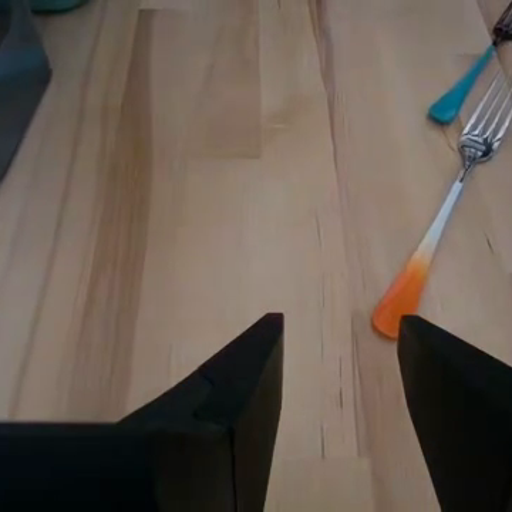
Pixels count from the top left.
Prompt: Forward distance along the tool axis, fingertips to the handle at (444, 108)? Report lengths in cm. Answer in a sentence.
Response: The axial distance from the jaws to the handle at (444, 108) is 24.0 cm.

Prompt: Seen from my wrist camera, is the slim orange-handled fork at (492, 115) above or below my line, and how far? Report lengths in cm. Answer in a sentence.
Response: In the gripper's frame, the slim orange-handled fork sits relative to its pointing line, up or down, at 4.1 cm up.

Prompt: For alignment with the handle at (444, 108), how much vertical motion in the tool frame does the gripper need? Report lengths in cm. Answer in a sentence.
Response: From the hand camera's perspective, the handle at (444, 108) is offset from the gripper centerline by 4.5 cm up.

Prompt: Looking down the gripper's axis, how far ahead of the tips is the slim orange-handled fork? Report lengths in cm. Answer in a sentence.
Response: For the fingertips to be even with the slim orange-handled fork, the arm must advance 24.3 cm.

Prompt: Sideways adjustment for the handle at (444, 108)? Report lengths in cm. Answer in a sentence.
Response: The horizontal offset in the image from the tool tip to the handle at (444, 108) is 8.4 cm right.

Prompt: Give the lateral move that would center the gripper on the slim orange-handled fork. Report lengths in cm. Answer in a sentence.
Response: Laterally, the slim orange-handled fork lies away from the gripper tips by 12.0 cm right.

